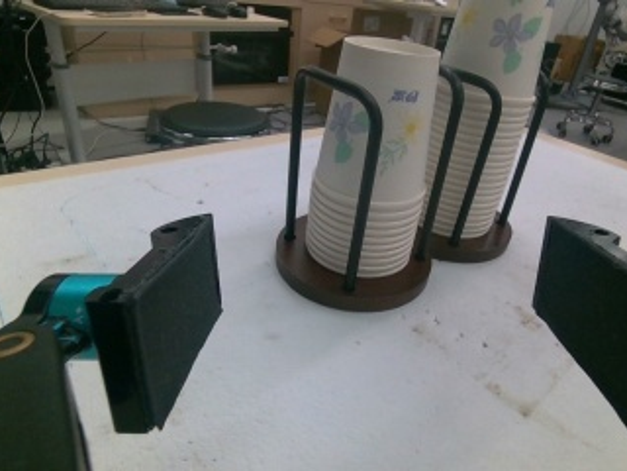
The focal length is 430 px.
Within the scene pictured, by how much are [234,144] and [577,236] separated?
1.415ft

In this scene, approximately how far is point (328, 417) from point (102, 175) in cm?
29.9

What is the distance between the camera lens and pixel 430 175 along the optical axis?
29.5cm

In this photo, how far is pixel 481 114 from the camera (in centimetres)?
27.0

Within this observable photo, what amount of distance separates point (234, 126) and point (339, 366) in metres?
1.037

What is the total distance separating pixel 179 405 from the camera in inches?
7.58

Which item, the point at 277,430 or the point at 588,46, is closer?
the point at 277,430

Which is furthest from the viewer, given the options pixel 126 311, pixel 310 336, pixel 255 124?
pixel 255 124

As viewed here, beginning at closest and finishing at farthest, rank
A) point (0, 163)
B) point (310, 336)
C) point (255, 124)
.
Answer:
point (310, 336)
point (255, 124)
point (0, 163)

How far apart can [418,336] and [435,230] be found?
10.4 cm

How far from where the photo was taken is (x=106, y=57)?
1760 millimetres

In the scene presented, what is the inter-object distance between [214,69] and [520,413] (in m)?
2.632

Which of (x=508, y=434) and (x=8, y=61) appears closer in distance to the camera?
(x=508, y=434)

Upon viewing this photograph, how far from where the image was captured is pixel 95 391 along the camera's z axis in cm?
19.5

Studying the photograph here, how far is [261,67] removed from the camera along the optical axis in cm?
265.3

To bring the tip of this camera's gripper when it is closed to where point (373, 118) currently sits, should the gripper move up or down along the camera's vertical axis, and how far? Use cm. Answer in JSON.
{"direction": "up", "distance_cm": 6.2}

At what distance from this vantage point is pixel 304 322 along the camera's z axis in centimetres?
24.4

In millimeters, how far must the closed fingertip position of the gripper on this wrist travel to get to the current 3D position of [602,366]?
55

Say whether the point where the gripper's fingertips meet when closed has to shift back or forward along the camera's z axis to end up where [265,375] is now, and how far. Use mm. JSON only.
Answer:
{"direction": "forward", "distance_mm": 97}

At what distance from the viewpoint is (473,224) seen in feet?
1.024

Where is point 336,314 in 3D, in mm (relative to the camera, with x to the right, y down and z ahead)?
(14, 47, 251)

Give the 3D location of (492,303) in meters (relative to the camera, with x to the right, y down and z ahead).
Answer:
(0.118, 0.044, 0.273)

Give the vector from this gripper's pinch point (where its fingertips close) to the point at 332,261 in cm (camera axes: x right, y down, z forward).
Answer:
(-0.5, 0.9, 15.1)

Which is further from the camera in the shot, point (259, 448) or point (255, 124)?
point (255, 124)

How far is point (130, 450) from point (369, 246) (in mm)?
154

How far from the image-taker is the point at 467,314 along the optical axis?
260 mm

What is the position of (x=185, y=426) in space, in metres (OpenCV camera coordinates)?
(-0.054, 0.081, 0.184)
